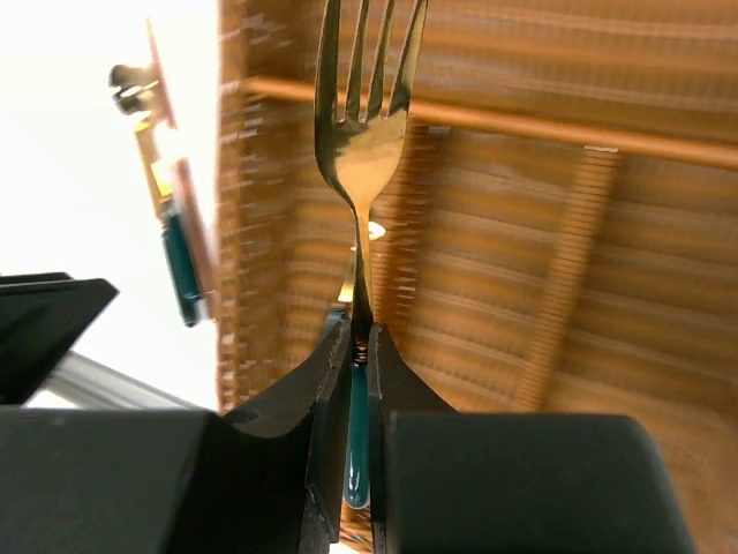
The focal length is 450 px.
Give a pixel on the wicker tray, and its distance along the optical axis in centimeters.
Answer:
(554, 300), 24.3 centimeters

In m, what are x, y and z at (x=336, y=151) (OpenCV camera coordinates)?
(-0.013, -0.036, 0.135)

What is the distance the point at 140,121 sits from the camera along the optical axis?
34.5 cm

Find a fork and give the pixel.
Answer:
(363,162)

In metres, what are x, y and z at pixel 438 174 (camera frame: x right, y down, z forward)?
(0.033, -0.054, 0.249)

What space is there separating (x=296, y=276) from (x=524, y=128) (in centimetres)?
18.1

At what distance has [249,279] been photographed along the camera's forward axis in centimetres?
27.2

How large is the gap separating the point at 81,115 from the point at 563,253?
38.9cm

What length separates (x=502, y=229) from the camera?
0.247 m

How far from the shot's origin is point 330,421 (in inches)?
2.87

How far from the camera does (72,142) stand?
0.386 meters

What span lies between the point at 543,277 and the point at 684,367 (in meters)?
0.081

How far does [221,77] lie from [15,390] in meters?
0.182

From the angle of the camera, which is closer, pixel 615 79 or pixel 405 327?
pixel 615 79

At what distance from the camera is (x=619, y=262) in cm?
22.5

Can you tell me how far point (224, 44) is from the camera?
22.4 cm

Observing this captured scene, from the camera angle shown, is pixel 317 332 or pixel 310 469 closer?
pixel 310 469

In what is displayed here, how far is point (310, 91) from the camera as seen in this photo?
0.696 ft
